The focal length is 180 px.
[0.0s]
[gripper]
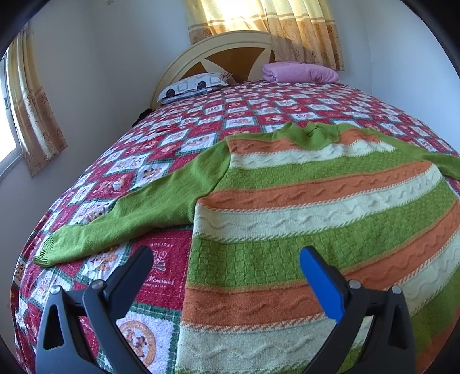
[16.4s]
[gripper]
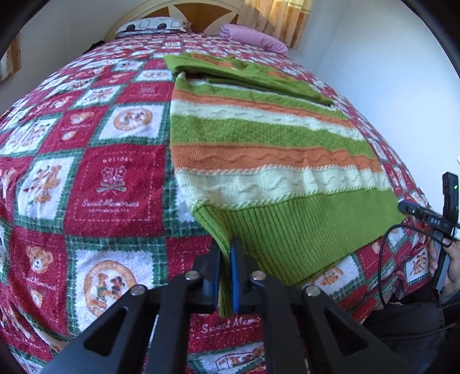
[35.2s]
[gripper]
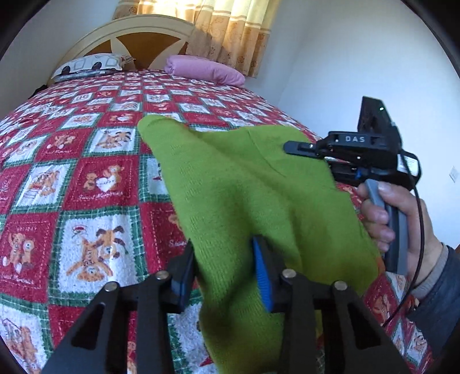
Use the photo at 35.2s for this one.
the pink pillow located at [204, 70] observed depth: 93.6 centimetres.
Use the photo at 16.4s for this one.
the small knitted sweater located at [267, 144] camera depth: 19.1 centimetres.
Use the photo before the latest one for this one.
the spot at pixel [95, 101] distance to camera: 18.6 centimetres.
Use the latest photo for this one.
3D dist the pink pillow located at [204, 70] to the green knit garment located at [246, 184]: 114.6 centimetres.
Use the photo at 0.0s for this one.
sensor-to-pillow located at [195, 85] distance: 117.0 centimetres.
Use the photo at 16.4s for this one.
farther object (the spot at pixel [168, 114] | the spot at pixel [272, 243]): The spot at pixel [168, 114].
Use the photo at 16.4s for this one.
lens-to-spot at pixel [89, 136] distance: 14.7 centimetres.
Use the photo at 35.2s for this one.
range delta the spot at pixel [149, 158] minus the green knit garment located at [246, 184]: 8.2 centimetres.
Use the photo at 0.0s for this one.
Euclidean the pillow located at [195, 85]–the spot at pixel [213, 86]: 15.8 centimetres.
